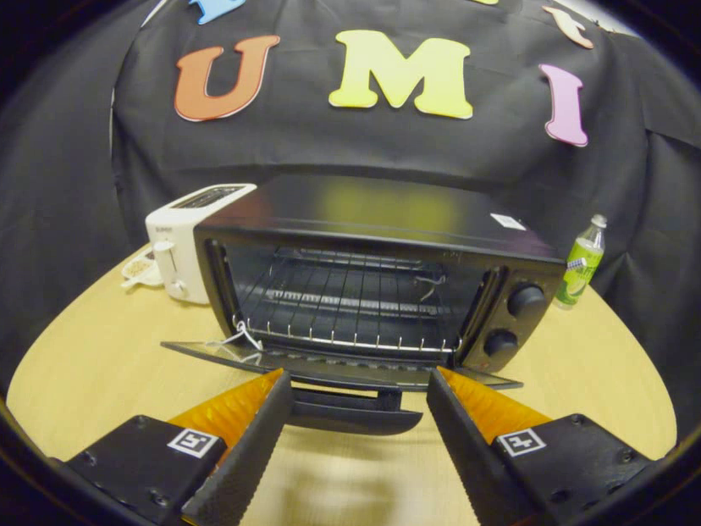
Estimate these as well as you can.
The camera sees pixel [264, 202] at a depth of 293 millimetres.
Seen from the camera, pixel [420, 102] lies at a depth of 559 millimetres.
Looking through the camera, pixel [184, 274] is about 355 millimetres away.
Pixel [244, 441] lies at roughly 73 millimetres from the camera.
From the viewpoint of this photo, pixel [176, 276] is 359 millimetres away.
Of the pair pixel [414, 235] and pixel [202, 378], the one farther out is pixel [202, 378].
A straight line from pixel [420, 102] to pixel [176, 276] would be 691 millimetres long.
